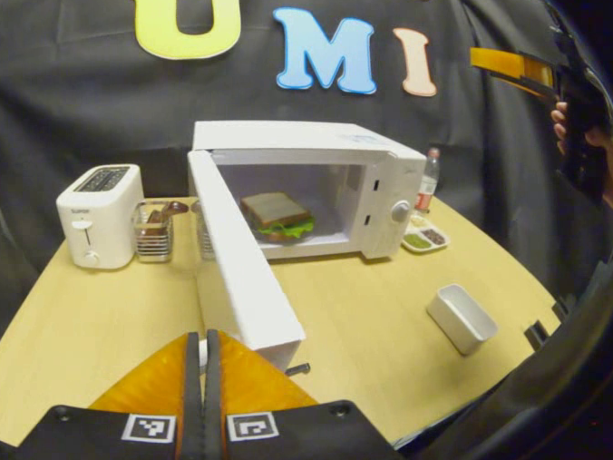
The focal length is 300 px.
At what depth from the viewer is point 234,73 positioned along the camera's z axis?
70.2cm

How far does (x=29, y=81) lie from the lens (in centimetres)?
41.2

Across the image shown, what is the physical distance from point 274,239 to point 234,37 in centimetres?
64.2

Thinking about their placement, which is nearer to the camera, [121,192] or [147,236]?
[121,192]

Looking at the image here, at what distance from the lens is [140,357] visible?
0.339 m

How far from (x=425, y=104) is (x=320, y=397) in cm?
113.0

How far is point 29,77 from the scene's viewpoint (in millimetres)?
406

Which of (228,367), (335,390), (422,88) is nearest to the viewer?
(228,367)

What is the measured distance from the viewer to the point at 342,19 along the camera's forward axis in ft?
2.386

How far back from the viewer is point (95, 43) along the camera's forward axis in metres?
0.464

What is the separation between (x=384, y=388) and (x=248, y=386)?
0.378m

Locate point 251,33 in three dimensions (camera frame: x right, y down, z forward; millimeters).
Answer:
(-100, -643, 657)

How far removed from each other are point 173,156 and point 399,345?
2.516 feet

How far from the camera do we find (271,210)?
638 mm

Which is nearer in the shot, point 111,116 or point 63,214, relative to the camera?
point 63,214

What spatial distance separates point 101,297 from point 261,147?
1.383ft

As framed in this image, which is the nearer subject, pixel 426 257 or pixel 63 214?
pixel 63 214

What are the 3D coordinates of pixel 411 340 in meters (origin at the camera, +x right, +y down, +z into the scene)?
(0.206, 0.219, 0.466)

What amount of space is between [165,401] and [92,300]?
0.470m

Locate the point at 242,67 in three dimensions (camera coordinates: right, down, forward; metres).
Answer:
(-0.145, -0.527, 0.702)

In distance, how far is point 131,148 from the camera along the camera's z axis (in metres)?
0.664

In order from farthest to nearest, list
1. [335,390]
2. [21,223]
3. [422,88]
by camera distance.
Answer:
[422,88] → [21,223] → [335,390]

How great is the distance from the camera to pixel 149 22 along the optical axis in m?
0.510
